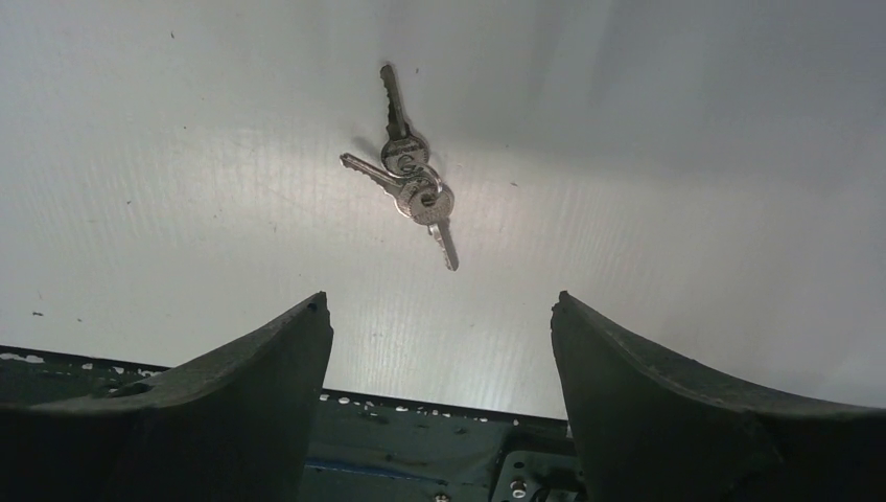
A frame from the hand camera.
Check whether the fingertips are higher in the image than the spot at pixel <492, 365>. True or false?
True
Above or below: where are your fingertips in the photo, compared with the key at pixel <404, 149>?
Below
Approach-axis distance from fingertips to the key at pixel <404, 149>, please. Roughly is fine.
Approx. 7 centimeters
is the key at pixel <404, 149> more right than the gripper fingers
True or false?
False
